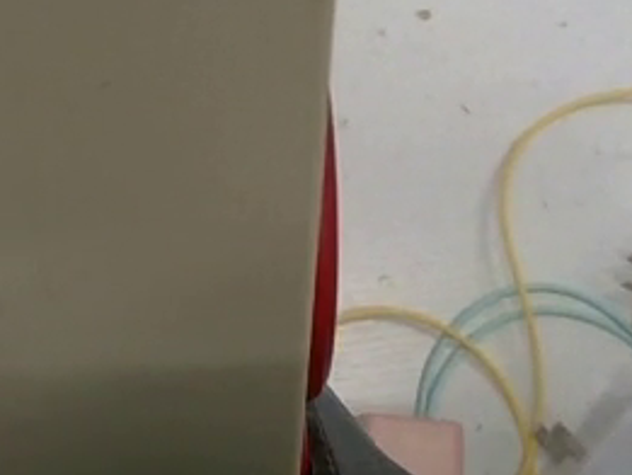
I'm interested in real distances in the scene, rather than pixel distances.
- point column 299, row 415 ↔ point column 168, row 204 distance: 2.8 centimetres.
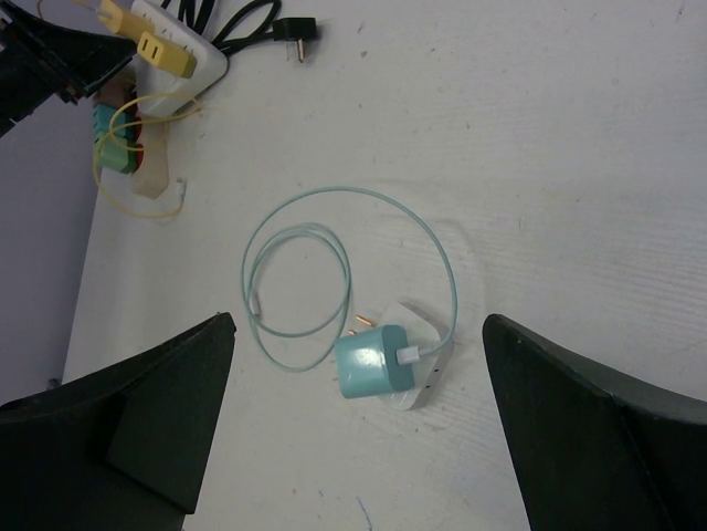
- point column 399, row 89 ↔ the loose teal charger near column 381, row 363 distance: 21.3 centimetres.
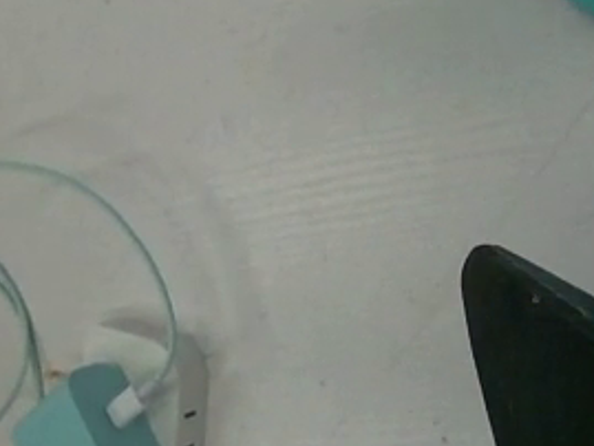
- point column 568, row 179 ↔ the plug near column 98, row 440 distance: 17.6 centimetres.
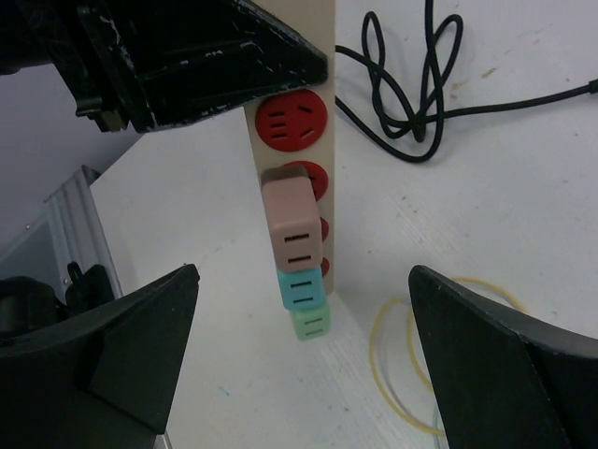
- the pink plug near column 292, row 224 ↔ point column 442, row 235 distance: 20.6 centimetres.
